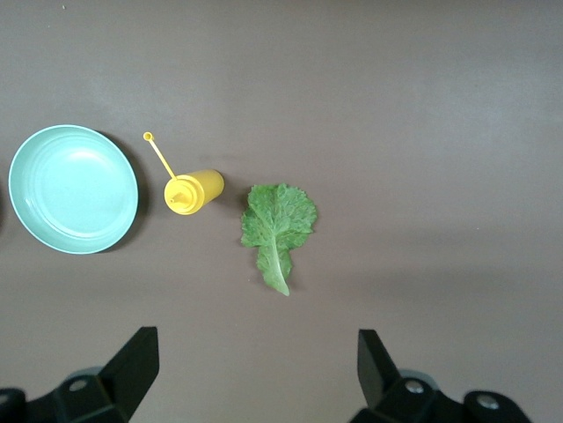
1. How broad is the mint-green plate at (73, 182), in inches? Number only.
7.8
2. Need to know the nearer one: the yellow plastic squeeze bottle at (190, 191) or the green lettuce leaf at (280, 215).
yellow plastic squeeze bottle
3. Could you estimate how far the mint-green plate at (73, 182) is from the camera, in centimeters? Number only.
53.4
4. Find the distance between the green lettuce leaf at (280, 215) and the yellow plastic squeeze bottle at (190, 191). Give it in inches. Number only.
6.8
